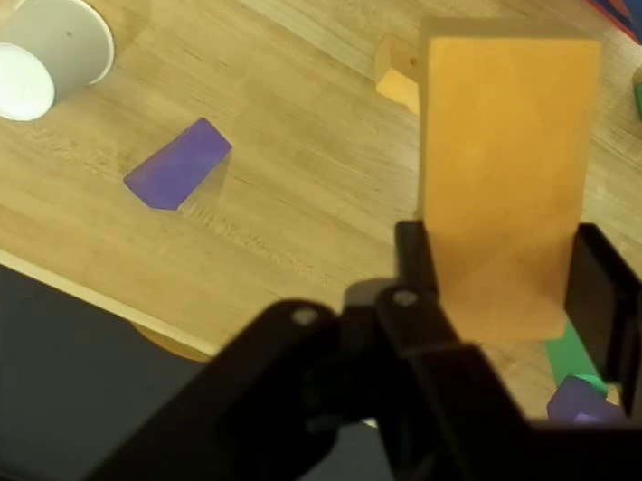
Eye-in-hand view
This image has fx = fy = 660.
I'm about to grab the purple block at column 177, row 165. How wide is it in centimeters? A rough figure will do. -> Around 4 centimetres across.
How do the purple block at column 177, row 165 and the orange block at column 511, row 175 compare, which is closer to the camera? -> The closer one is the orange block.
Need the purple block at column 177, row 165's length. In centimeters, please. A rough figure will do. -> I'd put the purple block at column 177, row 165 at 9 centimetres.
